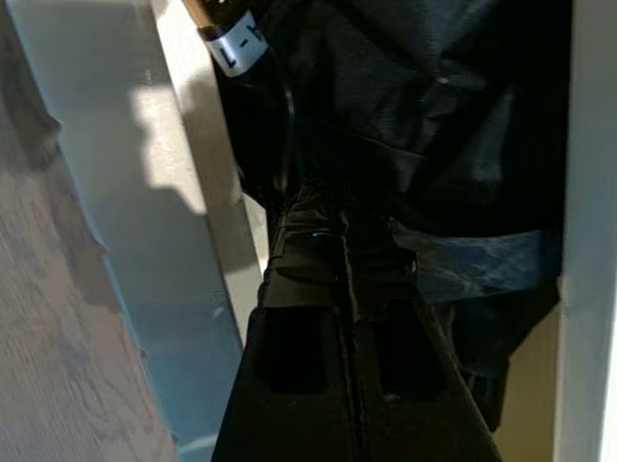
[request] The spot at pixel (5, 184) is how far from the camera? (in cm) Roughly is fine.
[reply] Depth: 49 cm.
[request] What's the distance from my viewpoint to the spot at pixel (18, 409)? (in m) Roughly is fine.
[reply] 0.57 m or so.
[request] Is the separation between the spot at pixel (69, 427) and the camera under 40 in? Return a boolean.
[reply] true
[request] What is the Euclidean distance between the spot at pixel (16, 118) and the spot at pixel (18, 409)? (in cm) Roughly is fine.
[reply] Approximately 29 cm.
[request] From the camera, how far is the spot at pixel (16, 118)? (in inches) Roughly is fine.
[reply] The spot at pixel (16, 118) sits about 19 in away.
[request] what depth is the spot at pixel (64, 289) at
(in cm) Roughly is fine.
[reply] Its depth is about 54 cm.
